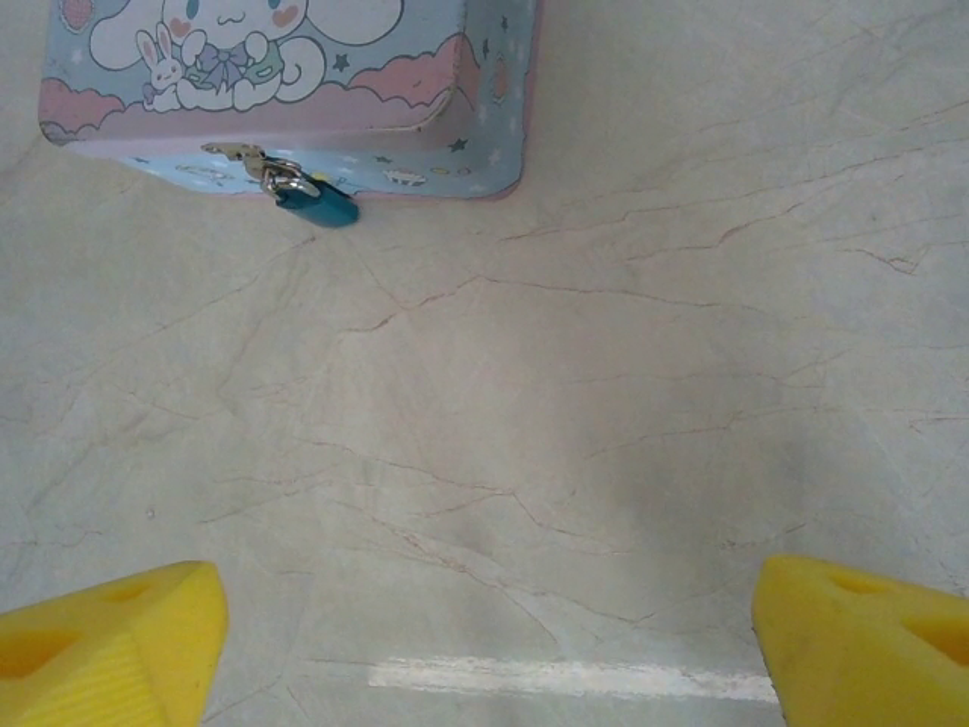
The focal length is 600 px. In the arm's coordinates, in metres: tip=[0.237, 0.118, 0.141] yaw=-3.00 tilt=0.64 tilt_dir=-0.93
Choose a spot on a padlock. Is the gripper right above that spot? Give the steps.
Padlock: at (321, 206)
Going straight down, the gripper lands at: (609, 491)
Gap right in the picture ~ -0.107 m
Gap up in the picture ~ 0.113 m
Picture right, in the arm's axes = (cos(yaw), sin(yaw)) = (cos(-3.00), sin(-3.00)) = (-0.990, -0.141)
Picture up, in the arm's axes = (-sin(yaw), cos(yaw)) = (0.141, -0.990)
Move = gap right * picture right + gap up * picture up = -0.107 * (-0.990, -0.141) + 0.113 * (0.141, -0.990) = (0.122, -0.097) m
Target = tip + move = (0.237, 0.118) + (0.122, -0.097) = (0.359, 0.021) m
Distance to move = sqrt(0.122**2 + (-0.097)**2) = 0.156 m
Lined up (within 0.02 m)? 0.156 >= 0.02, so no
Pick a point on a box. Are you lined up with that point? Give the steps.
Box: at (305, 68)
Going straight down, the gripper lands at: (609, 491)
Gap right in the picture ~ -0.077 m
Gap up in the picture ~ 0.135 m
Picture right, in the arm's axes = (cos(yaw), sin(yaw)) = (cos(-3.00), sin(-3.00)) = (-0.990, -0.141)
Picture up, in the arm's axes = (-sin(yaw), cos(yaw)) = (0.141, -0.990)
Move = gap right * picture right + gap up * picture up = -0.077 * (-0.990, -0.141) + 0.135 * (0.141, -0.990) = (0.095, -0.123) m
Target = tip + move = (0.237, 0.118) + (0.095, -0.123) = (0.332, -0.005) m
Distance to move = sqrt(0.095**2 + (-0.123)**2) = 0.155 m
Lined up (within 0.02 m)? 0.155 >= 0.02, so no
